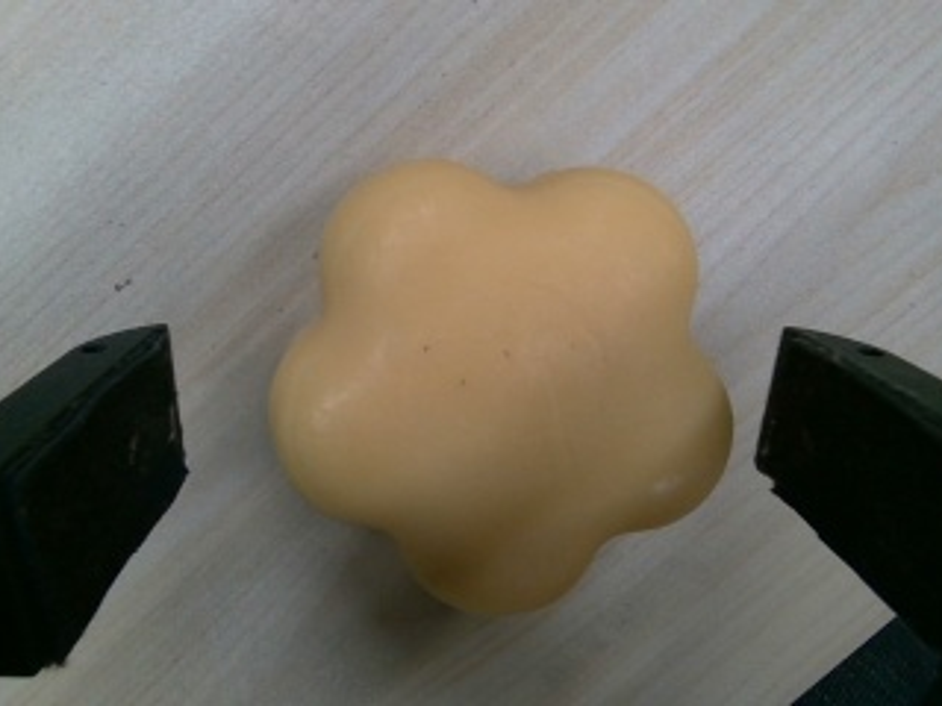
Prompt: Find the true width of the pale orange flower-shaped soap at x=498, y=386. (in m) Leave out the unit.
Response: 0.057

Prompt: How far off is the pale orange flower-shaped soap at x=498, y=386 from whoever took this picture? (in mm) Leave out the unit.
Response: 79

